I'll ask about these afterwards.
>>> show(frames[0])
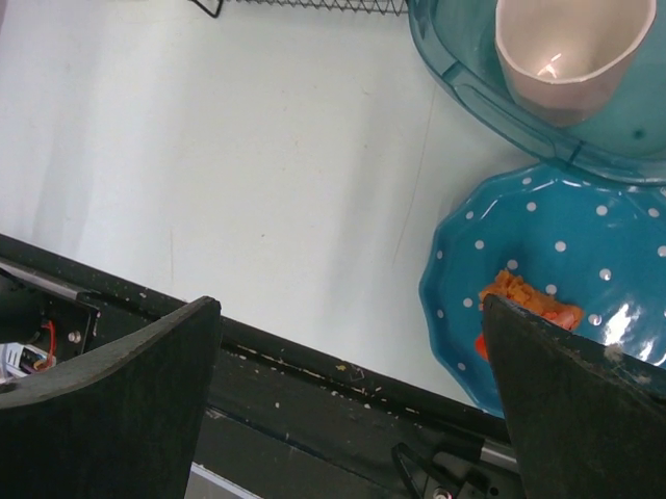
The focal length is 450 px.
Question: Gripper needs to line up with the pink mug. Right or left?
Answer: right

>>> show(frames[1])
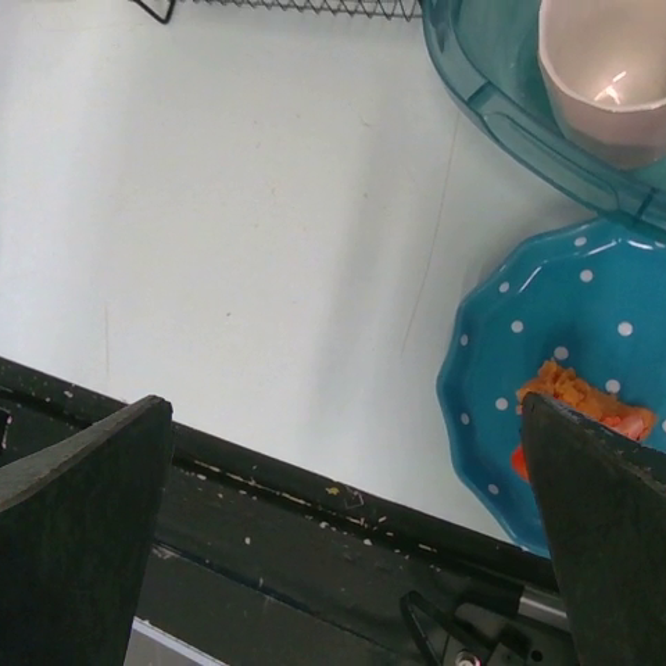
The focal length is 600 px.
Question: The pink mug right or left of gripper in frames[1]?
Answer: right

